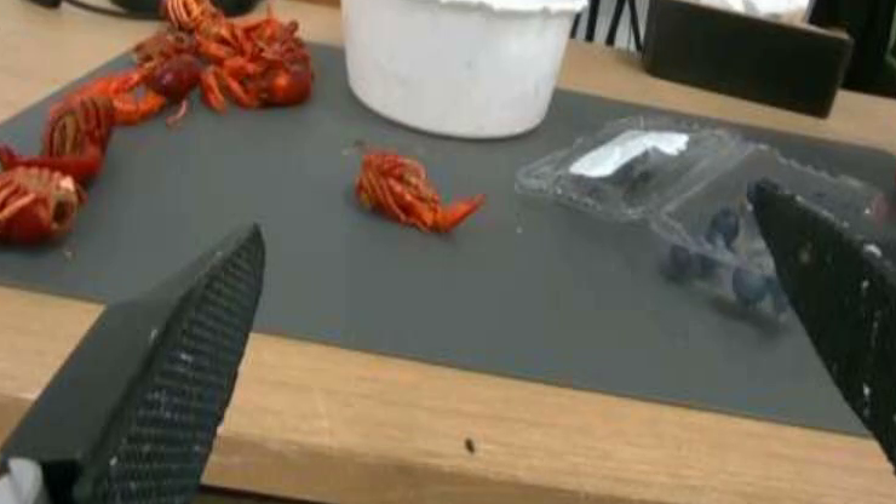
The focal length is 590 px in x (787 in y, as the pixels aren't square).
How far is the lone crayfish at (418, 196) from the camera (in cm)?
34.7
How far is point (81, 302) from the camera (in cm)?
27.0
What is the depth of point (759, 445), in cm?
25.9
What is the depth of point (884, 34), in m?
1.67
